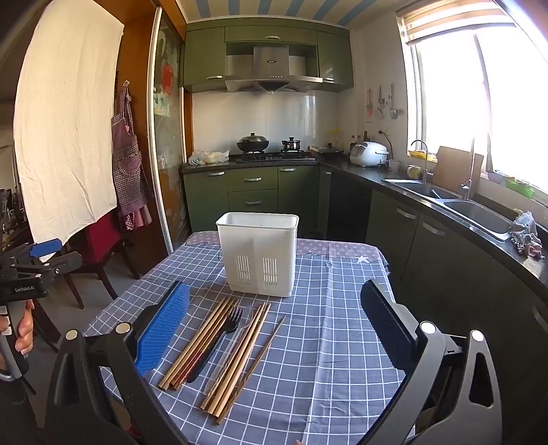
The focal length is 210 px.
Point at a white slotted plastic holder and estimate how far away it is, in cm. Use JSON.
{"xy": [257, 243], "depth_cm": 36.1}
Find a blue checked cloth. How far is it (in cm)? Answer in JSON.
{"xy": [326, 379], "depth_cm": 23.5}
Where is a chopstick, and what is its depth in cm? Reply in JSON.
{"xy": [265, 348], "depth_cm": 29.4}
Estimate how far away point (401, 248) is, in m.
0.873
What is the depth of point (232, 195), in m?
1.899
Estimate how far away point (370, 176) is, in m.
1.186
